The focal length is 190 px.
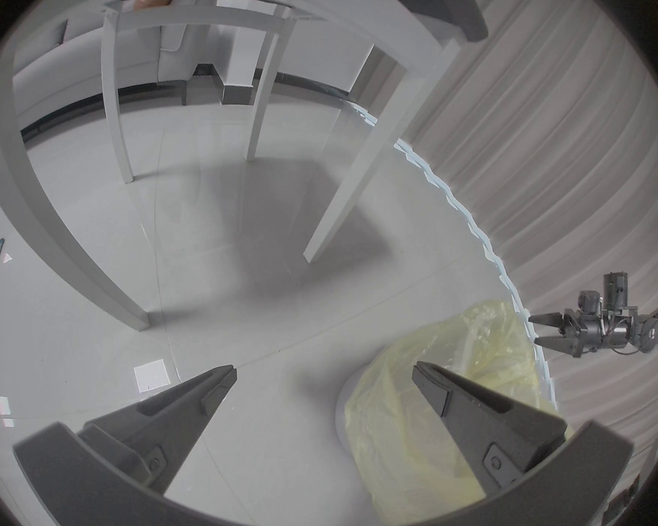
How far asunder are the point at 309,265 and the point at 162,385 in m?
0.336

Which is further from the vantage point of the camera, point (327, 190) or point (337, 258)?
point (327, 190)

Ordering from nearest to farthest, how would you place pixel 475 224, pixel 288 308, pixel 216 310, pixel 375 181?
1. pixel 216 310
2. pixel 288 308
3. pixel 375 181
4. pixel 475 224

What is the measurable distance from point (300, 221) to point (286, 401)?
0.375 meters

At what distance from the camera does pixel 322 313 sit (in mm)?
357

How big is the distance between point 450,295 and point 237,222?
2.125 ft

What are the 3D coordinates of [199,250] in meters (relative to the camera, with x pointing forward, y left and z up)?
(0.316, 0.239, 0.026)

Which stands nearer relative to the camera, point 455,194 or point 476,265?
point 476,265

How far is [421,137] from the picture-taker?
119.2 cm

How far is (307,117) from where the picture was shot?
2.958ft

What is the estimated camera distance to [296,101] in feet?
3.361

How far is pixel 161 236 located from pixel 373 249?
1.617ft

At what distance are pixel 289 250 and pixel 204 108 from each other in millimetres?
805

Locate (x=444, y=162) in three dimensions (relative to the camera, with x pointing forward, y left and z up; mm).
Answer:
(1112, -776, 679)

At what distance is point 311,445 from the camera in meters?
0.225

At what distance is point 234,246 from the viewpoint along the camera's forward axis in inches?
13.84

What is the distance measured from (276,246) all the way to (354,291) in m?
0.192

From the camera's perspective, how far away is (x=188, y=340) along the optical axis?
0.236m

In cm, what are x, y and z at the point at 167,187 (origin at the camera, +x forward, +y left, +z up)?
(35.0, 37.3, 18.3)

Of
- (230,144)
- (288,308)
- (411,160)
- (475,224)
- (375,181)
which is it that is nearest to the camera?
(288,308)

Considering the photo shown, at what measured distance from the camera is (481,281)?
29.66 inches

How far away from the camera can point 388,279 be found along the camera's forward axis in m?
0.480
